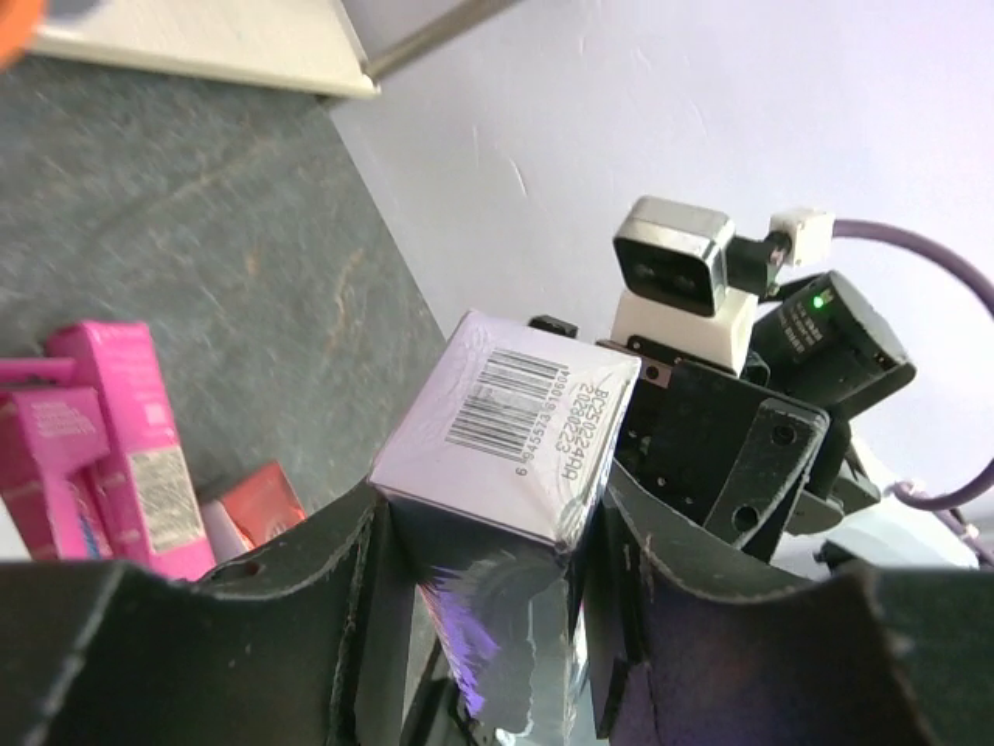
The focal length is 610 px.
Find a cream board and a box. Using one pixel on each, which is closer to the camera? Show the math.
Cream board: at (298, 45), depth ~ 55.4 cm
Box: at (491, 473), depth ~ 10.4 cm
Compare the depths: 10.4 < 55.4
Answer: box
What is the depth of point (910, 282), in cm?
69.7
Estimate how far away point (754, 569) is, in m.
0.071
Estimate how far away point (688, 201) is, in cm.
70.5
